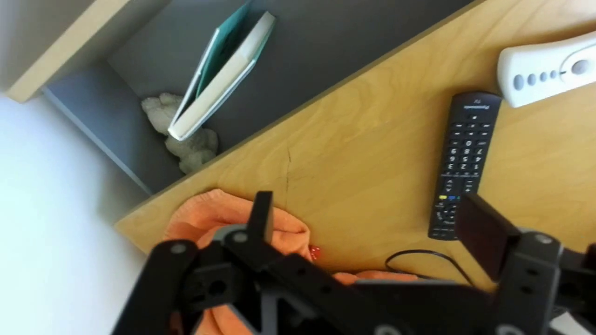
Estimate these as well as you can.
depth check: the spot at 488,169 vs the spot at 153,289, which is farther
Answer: The spot at 488,169.
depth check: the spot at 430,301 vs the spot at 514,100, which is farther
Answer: The spot at 514,100.
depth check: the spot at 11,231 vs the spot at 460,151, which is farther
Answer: The spot at 11,231.
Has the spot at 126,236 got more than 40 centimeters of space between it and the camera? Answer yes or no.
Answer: Yes.
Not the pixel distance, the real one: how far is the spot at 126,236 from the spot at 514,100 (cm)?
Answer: 59.9 centimeters.
